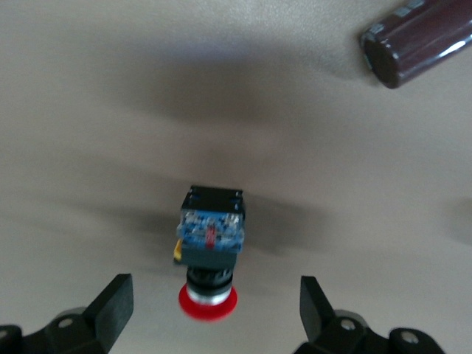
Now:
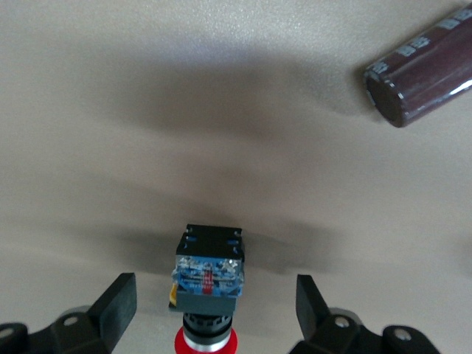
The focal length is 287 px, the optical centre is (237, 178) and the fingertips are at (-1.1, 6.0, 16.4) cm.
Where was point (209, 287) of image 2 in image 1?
[211, 242]
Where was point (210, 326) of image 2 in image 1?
[212, 279]
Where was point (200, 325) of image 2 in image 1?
[203, 279]
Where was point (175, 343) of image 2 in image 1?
[179, 297]
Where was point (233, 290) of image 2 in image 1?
[234, 246]
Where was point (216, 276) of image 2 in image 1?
[218, 231]
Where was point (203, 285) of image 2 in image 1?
[206, 240]
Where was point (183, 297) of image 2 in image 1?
[187, 251]
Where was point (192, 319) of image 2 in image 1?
[195, 273]
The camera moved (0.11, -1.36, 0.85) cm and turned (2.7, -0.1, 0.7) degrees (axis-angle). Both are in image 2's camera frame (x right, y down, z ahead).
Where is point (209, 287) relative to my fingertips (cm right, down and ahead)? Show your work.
Same point in image 1: (211, 242)
Lens distortion: small
Corrected for the turn = (211, 242) rotated by (-2.7, 0.1, -0.7) degrees = (212, 257)
Parallax in y = 257 - 287 = -30 px
Pixels from centre = 257 - 178 = 79 px
Depth = (focal length * move down - pixels from centre * move ahead) / parallax = (287 * (-1.36) - 79 * 0.85) / (-30) = (-390.32 - 67.15) / (-30) = -457.47 / (-30) = 15.2 cm
Right of the camera = (x - centre x) * depth / focal length = (209 - 237) * 15.2 / 287 = -1.5 cm
Down from the camera = (y - centre y) * depth / focal length = (287 - 178) * 15.2 / 287 = 5.8 cm
Offset = (right, down, depth) - fingertips = (-1.5, 5.8, 15.2) - (-1.1, 6.0, 16.4) = (-0.4, -0.2, -1.2) cm
Is that point where the fingertips would close? yes
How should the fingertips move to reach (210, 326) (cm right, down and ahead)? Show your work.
Same point in image 1: (212, 279)
Lens distortion: small
Corrected for the turn = (212, 279) rotated by (-2.7, 0.1, -0.7) degrees = (213, 295)
Parallax in y = 295 - 326 = -31 px
Pixels from centre = 295 - 178 = 117 px
Depth = (focal length * move down - pixels from centre * move ahead) / parallax = (287 * (-1.36) - 117 * 0.85) / (-31) = (-390.32 - 99.45) / (-31) = -489.77 / (-31) = 15.8 cm
Right of the camera: about -1.5 cm
Down from the camera: about 8.3 cm
Offset = (right, down, depth) - fingertips = (-1.5, 8.3, 15.8) - (-1.1, 6.0, 16.4) = (-0.4, 2.3, -0.6) cm
Is that point where the fingertips would close? no
